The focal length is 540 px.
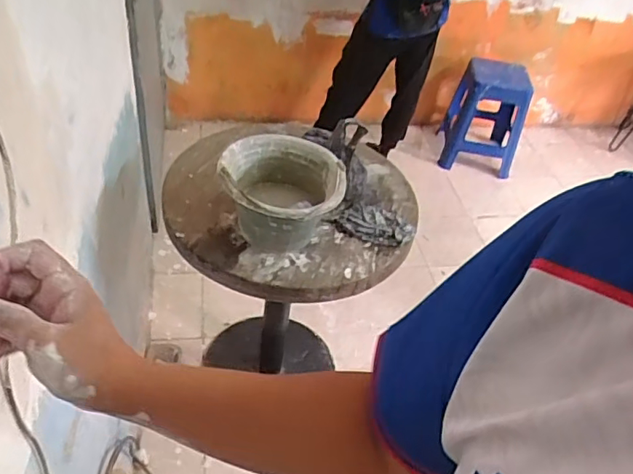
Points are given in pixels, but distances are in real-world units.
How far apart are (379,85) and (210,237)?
171.5cm

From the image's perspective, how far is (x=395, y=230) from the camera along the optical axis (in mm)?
1217

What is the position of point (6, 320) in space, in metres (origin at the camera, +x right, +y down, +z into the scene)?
(-0.213, 0.057, 0.372)

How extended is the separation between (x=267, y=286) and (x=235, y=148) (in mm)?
299

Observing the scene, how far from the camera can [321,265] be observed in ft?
3.691

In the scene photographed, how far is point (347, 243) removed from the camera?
1.191 m

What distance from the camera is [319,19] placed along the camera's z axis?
264.6 centimetres

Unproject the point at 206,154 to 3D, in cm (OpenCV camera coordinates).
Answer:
(-27.7, -20.9, 137.3)

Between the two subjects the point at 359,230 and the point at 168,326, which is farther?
the point at 168,326

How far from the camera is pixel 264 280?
1.092 meters

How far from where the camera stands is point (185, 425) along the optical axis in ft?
1.375

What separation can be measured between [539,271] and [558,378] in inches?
1.81

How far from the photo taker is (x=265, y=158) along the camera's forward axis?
46.35 inches

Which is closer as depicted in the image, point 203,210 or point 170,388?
point 170,388

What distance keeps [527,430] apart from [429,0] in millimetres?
2267

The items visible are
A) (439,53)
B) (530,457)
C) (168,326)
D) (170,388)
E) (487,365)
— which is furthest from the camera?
(439,53)

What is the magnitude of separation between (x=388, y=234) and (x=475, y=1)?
170.3 cm

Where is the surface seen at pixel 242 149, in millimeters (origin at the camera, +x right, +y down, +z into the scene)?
(-157, -187, 1154)

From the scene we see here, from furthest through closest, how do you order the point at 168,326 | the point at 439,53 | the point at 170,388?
1. the point at 439,53
2. the point at 168,326
3. the point at 170,388

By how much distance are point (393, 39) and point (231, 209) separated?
1.368 meters

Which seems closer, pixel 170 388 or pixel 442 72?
pixel 170 388

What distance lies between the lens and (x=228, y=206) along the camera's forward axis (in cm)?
122.2

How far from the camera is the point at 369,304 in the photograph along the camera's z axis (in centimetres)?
208.5
